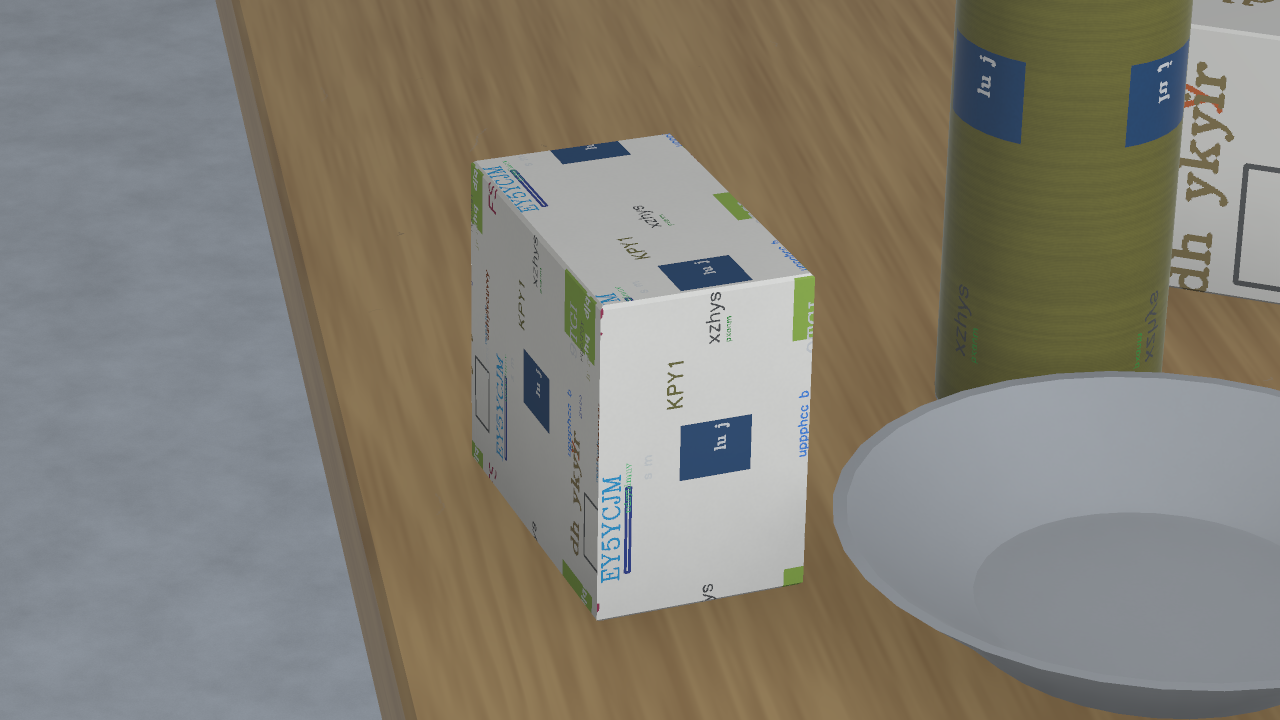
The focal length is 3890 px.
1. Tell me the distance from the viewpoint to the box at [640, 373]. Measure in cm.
81.0
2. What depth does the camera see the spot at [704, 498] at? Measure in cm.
83.0
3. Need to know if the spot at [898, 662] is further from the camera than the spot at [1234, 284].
No
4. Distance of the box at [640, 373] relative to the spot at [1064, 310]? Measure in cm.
12.3
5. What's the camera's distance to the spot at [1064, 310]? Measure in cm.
88.5
